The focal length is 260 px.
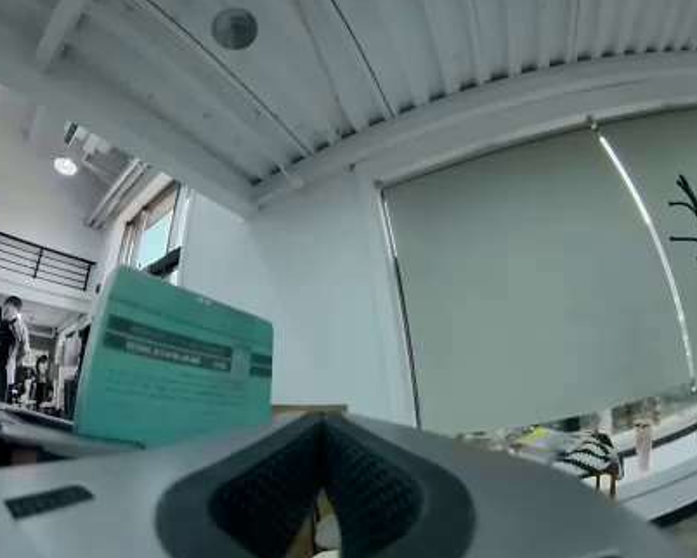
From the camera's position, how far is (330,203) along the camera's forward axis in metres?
2.058

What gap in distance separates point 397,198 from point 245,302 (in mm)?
1553

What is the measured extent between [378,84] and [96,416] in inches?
83.50

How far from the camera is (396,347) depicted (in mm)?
1516

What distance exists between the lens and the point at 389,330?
1561 millimetres

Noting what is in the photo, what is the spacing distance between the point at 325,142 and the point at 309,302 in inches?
52.45

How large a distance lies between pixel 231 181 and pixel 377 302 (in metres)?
1.648

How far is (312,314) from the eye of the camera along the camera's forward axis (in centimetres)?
184.9

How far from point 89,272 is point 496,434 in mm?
8397

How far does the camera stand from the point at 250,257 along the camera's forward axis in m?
2.291

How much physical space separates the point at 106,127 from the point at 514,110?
2839mm

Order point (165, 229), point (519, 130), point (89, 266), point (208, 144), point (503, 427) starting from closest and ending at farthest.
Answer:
point (503, 427)
point (519, 130)
point (208, 144)
point (165, 229)
point (89, 266)

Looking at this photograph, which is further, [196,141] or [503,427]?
[196,141]

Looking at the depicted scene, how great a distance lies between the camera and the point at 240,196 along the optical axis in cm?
219.4

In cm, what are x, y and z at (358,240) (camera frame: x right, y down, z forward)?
(7.0, -27.8, 185.9)

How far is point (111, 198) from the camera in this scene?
15.275 ft

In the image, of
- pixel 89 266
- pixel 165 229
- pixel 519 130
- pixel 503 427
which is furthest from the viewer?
pixel 89 266

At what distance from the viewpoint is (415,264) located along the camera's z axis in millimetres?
1833

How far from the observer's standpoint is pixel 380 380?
1519 millimetres

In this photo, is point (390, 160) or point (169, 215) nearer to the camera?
point (390, 160)

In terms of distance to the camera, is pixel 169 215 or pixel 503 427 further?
pixel 169 215

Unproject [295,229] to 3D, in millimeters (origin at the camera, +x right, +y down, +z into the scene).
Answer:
(-439, -417, 2141)

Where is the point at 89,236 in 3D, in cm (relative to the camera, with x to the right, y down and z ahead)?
(-661.1, -116.2, 486.1)
